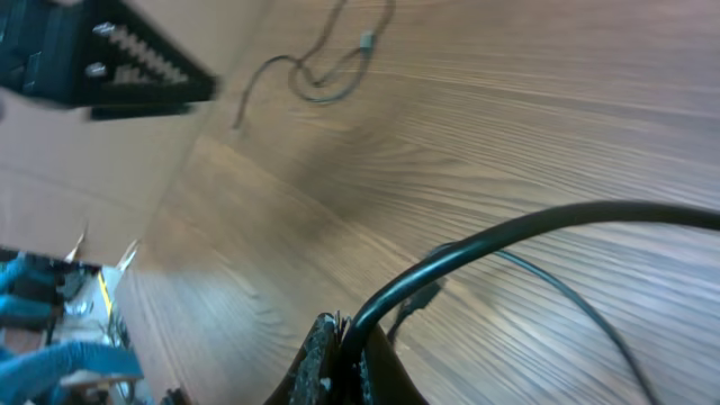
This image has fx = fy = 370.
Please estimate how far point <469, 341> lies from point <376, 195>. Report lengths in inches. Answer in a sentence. They're about 8.1 in apart.
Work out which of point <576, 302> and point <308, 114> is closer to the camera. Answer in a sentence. That's point <576, 302>.
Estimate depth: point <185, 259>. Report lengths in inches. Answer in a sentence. It's roughly 27.6 in from the lens.
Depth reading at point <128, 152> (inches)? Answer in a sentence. I'd estimate 30.8 in.
